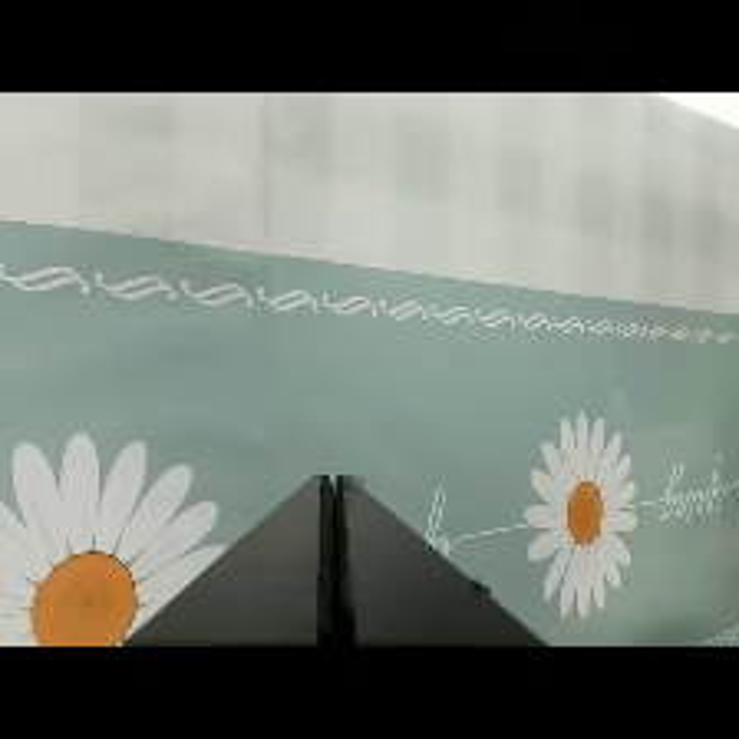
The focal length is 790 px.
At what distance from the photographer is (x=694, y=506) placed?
1.821 ft

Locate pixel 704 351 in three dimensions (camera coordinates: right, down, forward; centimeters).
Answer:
(25.7, -2.2, 56.7)

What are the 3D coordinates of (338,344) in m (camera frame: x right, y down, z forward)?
(-0.003, -0.017, 0.352)

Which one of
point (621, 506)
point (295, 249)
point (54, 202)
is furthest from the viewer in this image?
point (621, 506)

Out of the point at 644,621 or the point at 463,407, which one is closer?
the point at 463,407

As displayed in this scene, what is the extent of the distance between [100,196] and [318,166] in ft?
0.335

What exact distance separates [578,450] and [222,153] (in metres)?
0.274

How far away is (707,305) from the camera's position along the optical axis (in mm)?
570

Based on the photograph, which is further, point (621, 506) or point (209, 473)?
point (621, 506)

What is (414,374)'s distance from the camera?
15.01 inches

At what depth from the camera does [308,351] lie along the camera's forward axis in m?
0.341

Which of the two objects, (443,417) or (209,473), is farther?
(443,417)

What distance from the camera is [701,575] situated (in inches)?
21.98

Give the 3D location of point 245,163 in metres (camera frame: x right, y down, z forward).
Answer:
(-0.040, -0.089, 0.321)

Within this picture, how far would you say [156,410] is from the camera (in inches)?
11.62

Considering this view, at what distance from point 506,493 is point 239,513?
16.7cm

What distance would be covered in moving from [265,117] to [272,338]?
0.091 metres

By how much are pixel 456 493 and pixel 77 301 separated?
21.0cm

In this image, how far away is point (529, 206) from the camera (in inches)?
17.30

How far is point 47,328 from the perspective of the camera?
0.269 m

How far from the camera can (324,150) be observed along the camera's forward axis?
0.347m

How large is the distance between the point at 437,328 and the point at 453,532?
0.336ft

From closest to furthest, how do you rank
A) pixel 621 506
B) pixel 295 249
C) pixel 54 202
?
pixel 54 202 < pixel 295 249 < pixel 621 506
